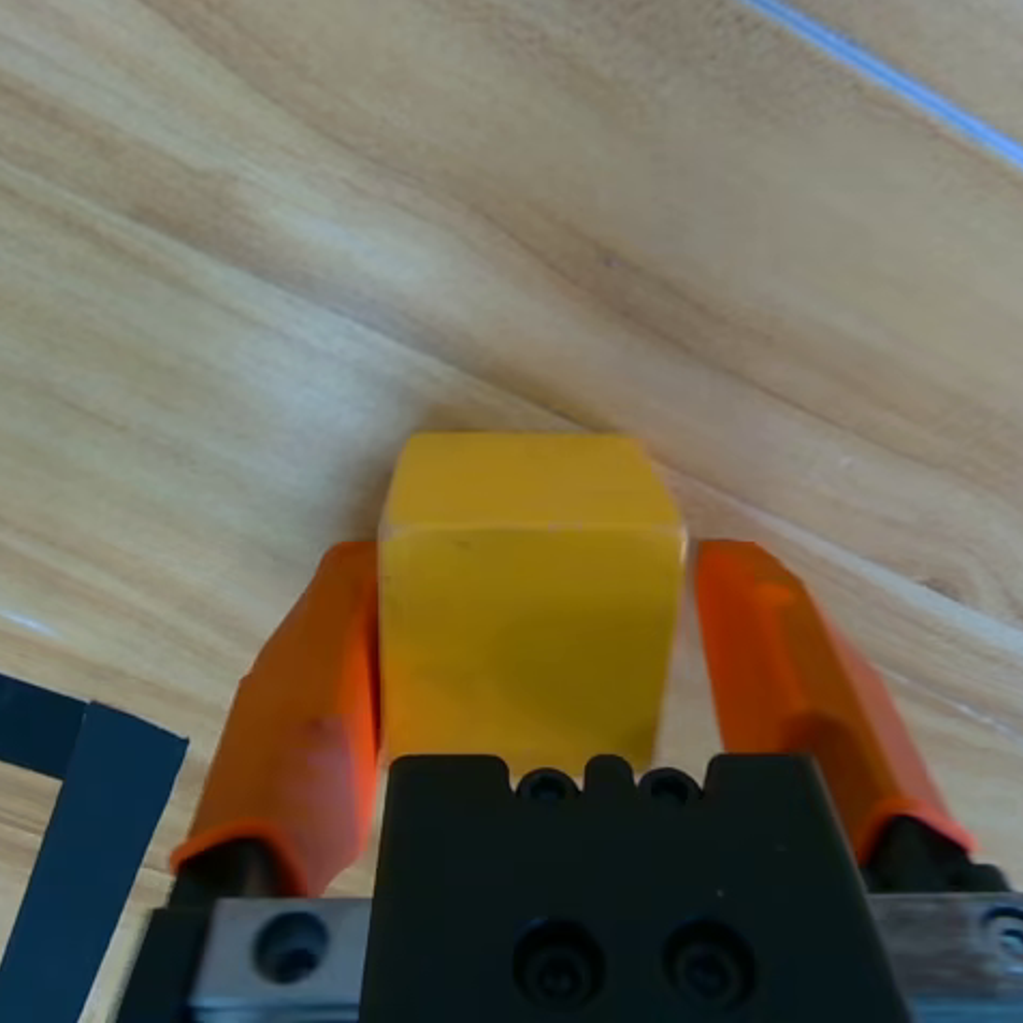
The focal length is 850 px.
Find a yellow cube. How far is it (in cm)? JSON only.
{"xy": [529, 549], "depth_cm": 10.9}
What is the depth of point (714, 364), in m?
0.14
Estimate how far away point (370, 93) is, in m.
0.12
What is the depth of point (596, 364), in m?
0.14
